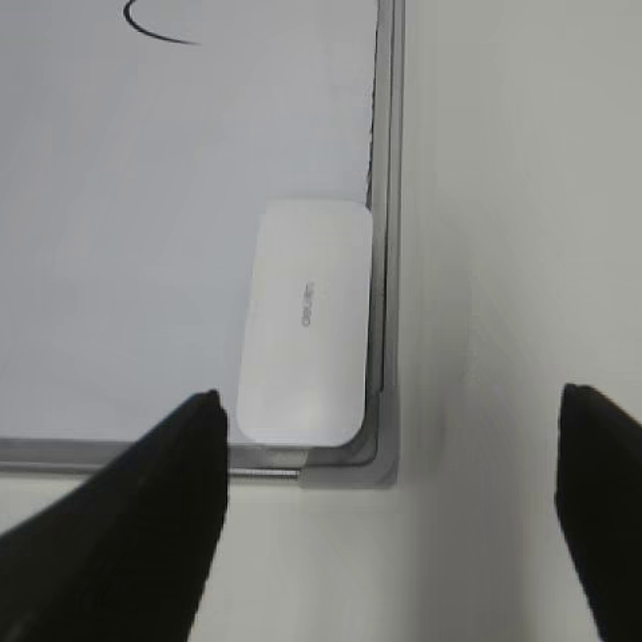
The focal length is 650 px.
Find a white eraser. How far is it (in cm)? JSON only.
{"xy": [301, 400], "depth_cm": 31.4}
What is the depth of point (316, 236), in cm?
35.0
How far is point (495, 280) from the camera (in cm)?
37.0
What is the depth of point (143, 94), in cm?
41.2
